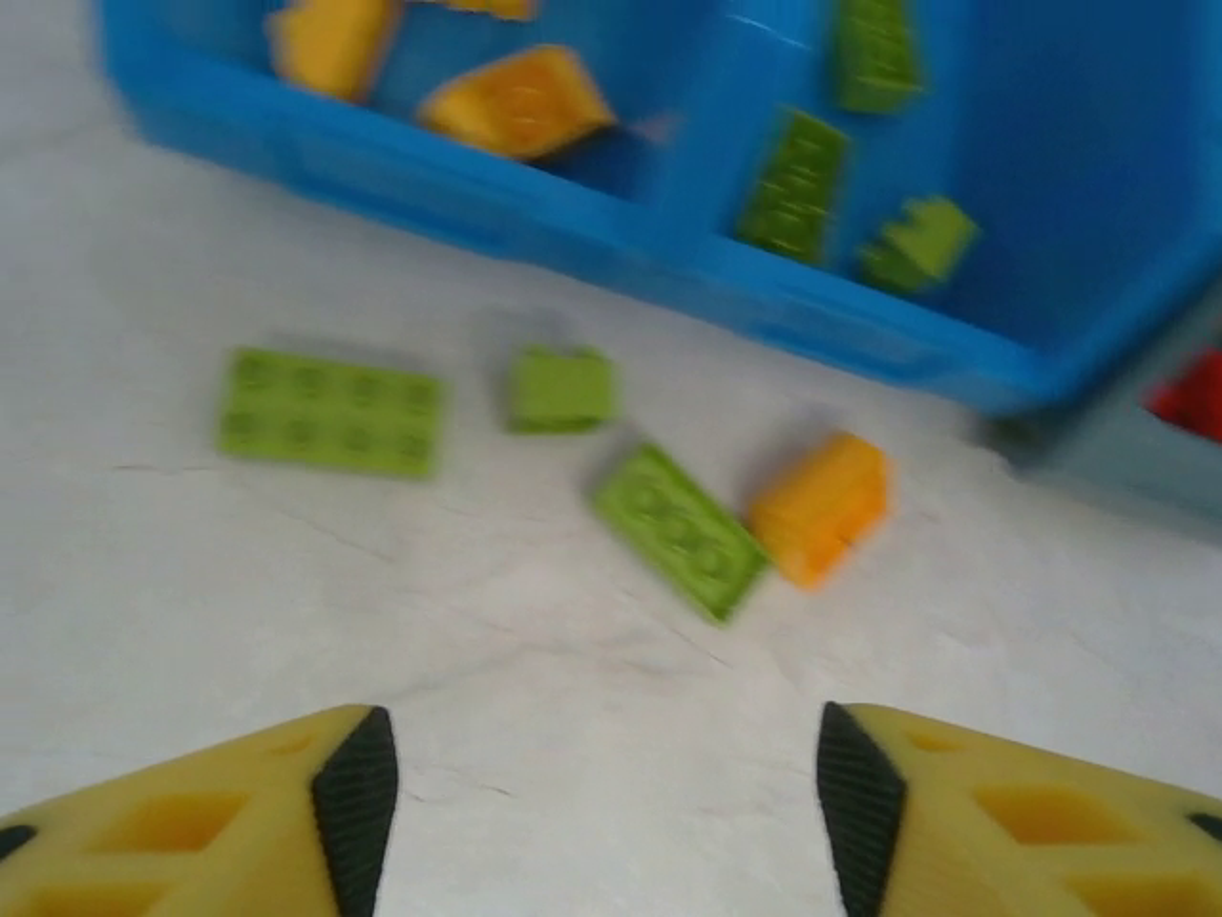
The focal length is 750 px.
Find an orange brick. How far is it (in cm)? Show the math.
Location: (821, 507)
Edge pixels: (772, 556), (878, 449)
Size in pixels = √((878 - 772)² + (556 - 449)²) = 151 px
True size ≈ 5.2 cm
Distance from the camera = focal length × true size / size in pixels = 750 × 5.2 / 151 = 25.8 cm
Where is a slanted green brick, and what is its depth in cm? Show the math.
Location: (678, 530)
Edge pixels: (643, 560), (706, 493)
Size in pixels = √((706 - 643)² + (560 - 493)²) = 92 px
True size ≈ 3.3 cm
Distance from the camera = focal length × true size / size in pixels = 750 × 3.3 / 92 = 26.9 cm
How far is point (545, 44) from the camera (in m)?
0.279
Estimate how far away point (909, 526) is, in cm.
29.9
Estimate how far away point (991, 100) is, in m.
0.319
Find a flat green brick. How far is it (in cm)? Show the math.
Location: (331, 411)
Edge pixels: (223, 399), (439, 426)
Size in pixels = √((439 - 223)² + (426 - 399)²) = 218 px
True size ≈ 6.2 cm
Distance from the camera = focal length × true size / size in pixels = 750 × 6.2 / 218 = 21.3 cm
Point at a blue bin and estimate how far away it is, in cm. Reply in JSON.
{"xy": [478, 226], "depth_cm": 22.7}
